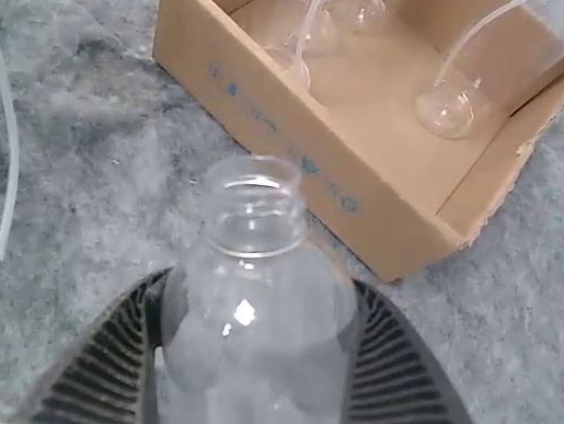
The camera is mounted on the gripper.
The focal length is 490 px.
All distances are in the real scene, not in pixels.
The spot at (129, 175) and the spot at (437, 13) sit about 0.204 m from each other.
In camera coordinates, the spot at (78, 169) has a depth of 0.203 m.
Of the spot at (129, 175) and the spot at (437, 13), the one nearer the lens is the spot at (129, 175).
The z-distance from the camera to the spot at (549, 320) is 0.246 m.
Of the spot at (253, 376) and the spot at (113, 125), the one farther from the camera is the spot at (113, 125).
The spot at (269, 78) lies at roughly 0.187 m from the camera.
Straight-line distance, the spot at (549, 320) to the spot at (269, 78): 0.180 m.
